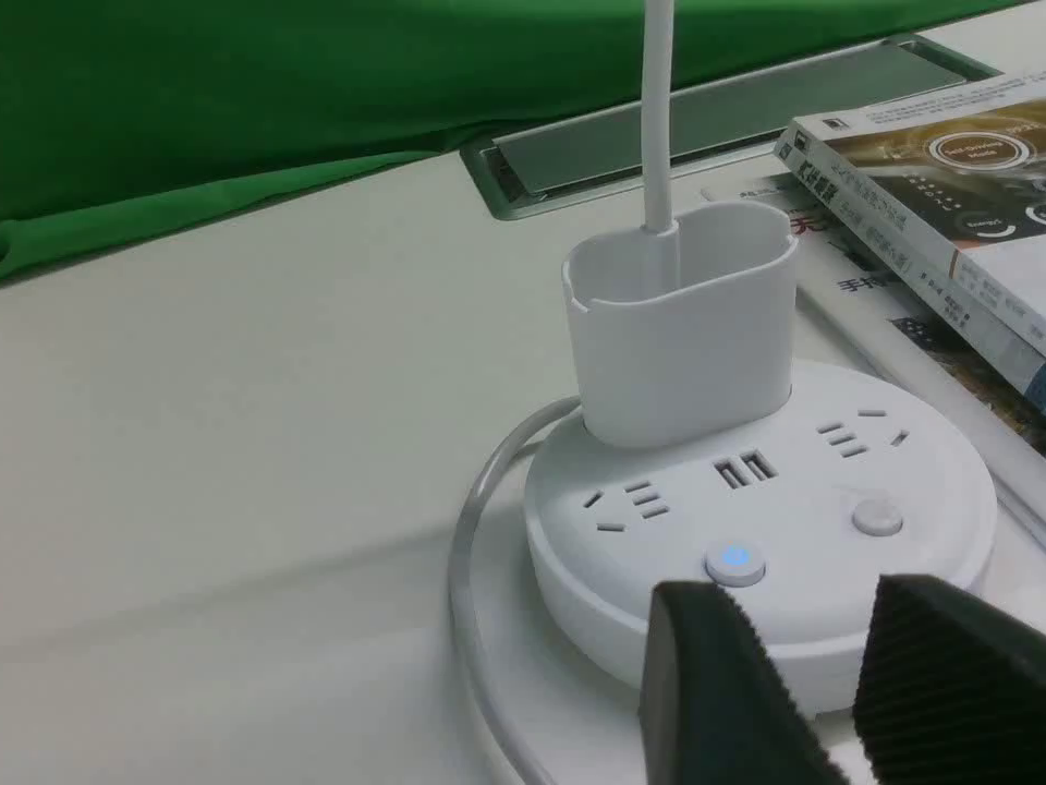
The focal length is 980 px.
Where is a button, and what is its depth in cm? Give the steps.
Pixel: (733, 563)
Edges: (705, 564), (765, 564)
Apparent size = 765 - 705 = 60 px
True size ≈ 1.6 cm
Depth = focal length × true size / apparent size = 980 × 1.6 / 60 = 26.1 cm
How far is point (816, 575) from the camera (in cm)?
26.3
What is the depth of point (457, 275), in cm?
50.8
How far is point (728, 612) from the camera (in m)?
0.106
